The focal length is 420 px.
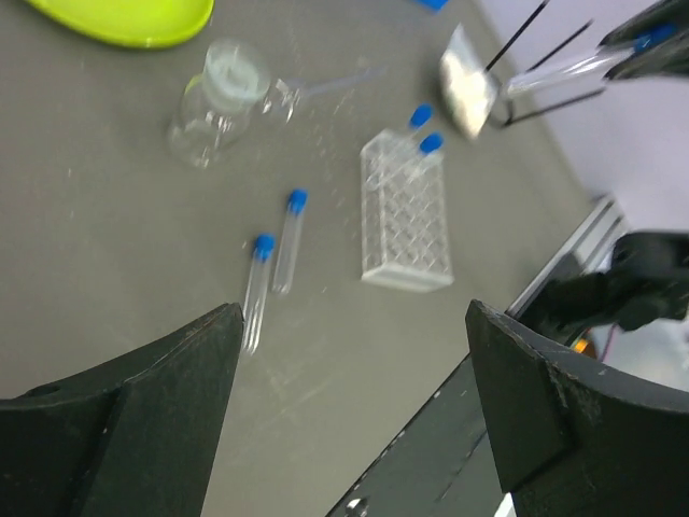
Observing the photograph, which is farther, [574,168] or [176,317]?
[574,168]

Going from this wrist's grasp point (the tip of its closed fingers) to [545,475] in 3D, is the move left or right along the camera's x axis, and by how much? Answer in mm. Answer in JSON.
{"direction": "right", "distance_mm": 40}

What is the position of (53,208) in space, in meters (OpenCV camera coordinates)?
(-0.177, -0.030, 0.248)

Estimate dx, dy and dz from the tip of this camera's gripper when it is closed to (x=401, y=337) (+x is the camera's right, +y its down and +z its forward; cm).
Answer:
(4.4, 5.0, 22.0)

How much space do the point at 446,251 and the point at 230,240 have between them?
7.62 inches

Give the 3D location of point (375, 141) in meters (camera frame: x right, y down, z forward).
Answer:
(0.024, -0.113, 0.405)

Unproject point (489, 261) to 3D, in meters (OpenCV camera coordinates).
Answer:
(0.156, 0.002, 0.472)

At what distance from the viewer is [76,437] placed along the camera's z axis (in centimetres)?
6.3

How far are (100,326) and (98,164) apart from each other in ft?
0.345

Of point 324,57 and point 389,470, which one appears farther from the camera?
point 324,57

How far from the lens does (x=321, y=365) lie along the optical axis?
318 mm

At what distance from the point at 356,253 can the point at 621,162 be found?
1.783 ft

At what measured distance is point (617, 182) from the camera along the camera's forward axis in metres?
0.687

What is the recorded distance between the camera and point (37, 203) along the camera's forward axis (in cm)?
24.4

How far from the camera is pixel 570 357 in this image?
0.092 meters

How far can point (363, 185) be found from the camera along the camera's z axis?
0.395m

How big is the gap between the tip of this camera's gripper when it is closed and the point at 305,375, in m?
0.176

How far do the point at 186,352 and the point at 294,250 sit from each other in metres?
0.234

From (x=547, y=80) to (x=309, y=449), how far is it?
279 mm

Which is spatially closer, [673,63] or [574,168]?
[673,63]

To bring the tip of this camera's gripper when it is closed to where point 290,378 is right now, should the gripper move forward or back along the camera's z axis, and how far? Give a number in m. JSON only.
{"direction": "forward", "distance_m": 0.152}

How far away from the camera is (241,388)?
11.02 inches

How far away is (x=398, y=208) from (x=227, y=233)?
0.488 ft

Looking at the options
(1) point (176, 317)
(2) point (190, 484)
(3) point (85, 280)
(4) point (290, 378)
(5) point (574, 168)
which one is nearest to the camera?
(2) point (190, 484)

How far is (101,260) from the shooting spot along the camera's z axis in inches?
10.03

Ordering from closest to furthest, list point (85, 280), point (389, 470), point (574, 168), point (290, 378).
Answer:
point (85, 280) < point (290, 378) < point (389, 470) < point (574, 168)

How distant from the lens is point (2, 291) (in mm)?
224
